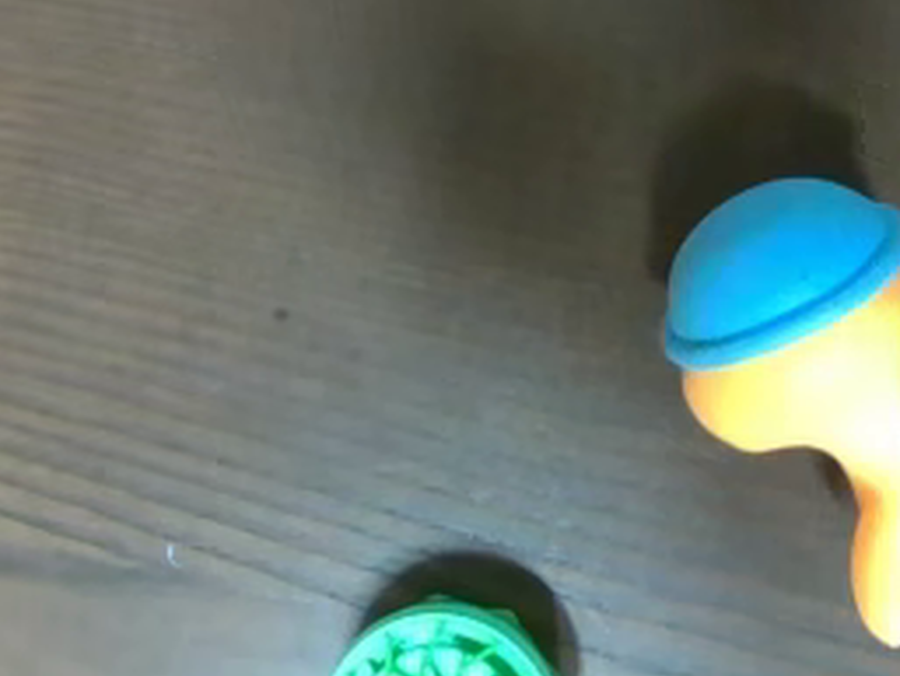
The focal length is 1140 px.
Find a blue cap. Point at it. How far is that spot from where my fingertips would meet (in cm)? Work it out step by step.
Where the fingertips would meet: at (438, 629), depth ≈ 9.5 cm
Blue cap: at (796, 246), depth ≈ 21.4 cm
Forward = object depth - fingertip depth = 21.4 - 9.5 = 11.9 cm
Right of the fingertips ≈ 6.6 cm
Down from the fingertips ≈ -3.0 cm
Total distance = √(forward² + right² + down²) = √(11.9² + 6.6² + (-3.0)²) = 13.9 cm
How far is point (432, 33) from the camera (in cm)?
28.1
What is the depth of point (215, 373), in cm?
27.5
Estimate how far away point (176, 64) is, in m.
0.29
